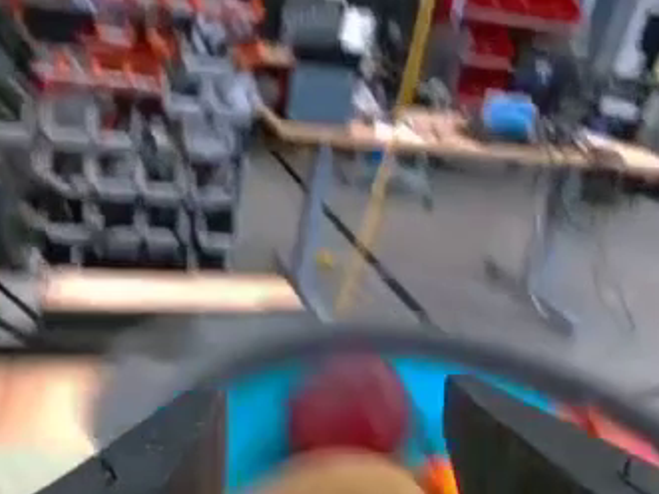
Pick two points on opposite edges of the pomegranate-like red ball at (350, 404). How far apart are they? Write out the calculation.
Real size ≈ 4.0 cm
Opposite edges: (289, 404), (409, 404)
Size in pixels = 409 - 289 = 120 px
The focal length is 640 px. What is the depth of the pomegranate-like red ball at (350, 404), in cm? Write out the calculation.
Depth = focal length * real size / size in pixels = 640 * 4.0 / 120 = 21.3 cm
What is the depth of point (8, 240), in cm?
38.3
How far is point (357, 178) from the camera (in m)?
4.122
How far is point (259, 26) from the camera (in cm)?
200.6
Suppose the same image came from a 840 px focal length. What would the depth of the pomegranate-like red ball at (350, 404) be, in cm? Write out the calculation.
Depth = focal length * real size / size in pixels = 840 * 4.0 / 120 = 28.0 cm
